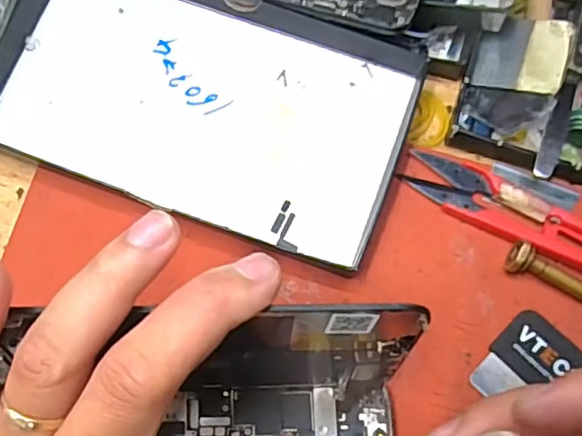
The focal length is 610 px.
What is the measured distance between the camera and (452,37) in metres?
0.30

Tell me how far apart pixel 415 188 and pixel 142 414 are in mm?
165

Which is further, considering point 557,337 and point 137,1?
point 137,1

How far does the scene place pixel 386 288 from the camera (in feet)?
0.84

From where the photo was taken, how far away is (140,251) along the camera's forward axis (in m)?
0.16

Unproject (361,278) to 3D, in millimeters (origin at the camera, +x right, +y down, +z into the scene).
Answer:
(30, 26, 259)

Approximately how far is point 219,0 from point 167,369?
0.19m

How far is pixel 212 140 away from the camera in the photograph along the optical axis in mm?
272

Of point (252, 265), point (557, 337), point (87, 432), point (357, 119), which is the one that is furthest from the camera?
point (357, 119)

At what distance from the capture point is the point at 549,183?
0.914ft

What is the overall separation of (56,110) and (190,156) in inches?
2.51

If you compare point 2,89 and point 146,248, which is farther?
point 2,89

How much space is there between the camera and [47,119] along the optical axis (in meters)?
0.27

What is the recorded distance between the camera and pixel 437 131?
0.946 ft

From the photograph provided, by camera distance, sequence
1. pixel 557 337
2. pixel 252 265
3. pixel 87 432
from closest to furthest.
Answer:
pixel 87 432
pixel 252 265
pixel 557 337

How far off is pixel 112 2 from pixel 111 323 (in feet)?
0.60

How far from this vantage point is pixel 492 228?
26.8cm

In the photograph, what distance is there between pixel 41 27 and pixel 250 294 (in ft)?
0.62

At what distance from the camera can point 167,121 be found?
274mm

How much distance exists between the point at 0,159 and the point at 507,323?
0.23 m

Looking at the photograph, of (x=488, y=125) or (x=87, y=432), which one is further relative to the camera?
(x=488, y=125)

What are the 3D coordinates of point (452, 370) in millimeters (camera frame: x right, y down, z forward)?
(66, 63, 250)

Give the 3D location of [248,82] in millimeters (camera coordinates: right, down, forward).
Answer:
(-20, -61, 282)
